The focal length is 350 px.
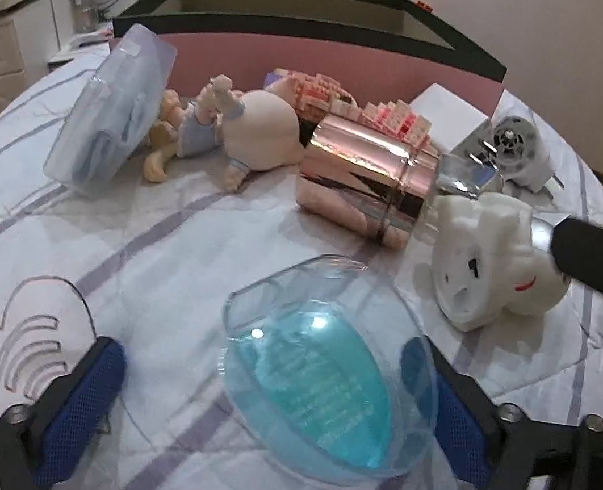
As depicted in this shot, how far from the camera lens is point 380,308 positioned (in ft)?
0.43

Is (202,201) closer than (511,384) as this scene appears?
No

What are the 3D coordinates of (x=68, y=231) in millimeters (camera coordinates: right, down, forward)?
(-98, -5, 125)

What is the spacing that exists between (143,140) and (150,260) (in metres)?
0.08

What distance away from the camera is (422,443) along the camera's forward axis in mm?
86

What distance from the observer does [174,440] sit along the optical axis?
87 millimetres

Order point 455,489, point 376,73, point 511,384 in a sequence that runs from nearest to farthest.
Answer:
1. point 455,489
2. point 511,384
3. point 376,73

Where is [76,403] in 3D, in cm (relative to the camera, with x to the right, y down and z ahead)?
(-5.6, 4.1, 6.9)

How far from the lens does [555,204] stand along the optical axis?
0.20 meters

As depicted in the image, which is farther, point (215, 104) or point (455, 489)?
point (215, 104)

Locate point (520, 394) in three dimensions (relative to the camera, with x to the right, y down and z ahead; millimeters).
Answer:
(91, 60, 113)

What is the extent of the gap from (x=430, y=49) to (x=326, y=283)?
0.18 metres

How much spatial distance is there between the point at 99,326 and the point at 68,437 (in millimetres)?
47

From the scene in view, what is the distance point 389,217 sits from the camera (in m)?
0.13

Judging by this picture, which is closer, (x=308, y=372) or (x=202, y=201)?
(x=308, y=372)

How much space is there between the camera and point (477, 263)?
0.12m

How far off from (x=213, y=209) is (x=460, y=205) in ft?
0.34

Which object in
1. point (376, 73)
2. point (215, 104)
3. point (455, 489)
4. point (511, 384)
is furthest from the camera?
point (376, 73)

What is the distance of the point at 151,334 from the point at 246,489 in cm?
5.9

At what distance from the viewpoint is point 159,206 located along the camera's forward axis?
0.14 metres

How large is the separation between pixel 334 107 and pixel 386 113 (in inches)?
1.10

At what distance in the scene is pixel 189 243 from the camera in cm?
13.3

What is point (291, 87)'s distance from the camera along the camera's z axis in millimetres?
167
